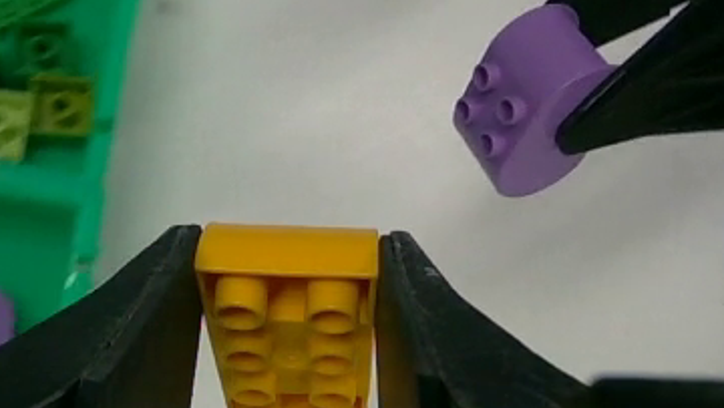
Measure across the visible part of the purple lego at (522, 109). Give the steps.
True size ≈ 5.0 cm
Opposite edges: (470, 146), (600, 56)
Size in pixels = √((600 − 470)² + (146 − 56)²) = 158 px
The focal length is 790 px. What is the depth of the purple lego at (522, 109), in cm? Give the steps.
Distance from the camera = focal length × true size ÷ size in pixels = 790 × 5.0 ÷ 158 = 25.0 cm
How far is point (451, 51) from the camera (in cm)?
52.2
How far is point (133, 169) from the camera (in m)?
0.443
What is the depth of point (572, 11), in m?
0.260
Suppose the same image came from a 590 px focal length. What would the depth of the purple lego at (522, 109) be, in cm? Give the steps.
Distance from the camera = focal length × true size ÷ size in pixels = 590 × 5.0 ÷ 158 = 18.7 cm
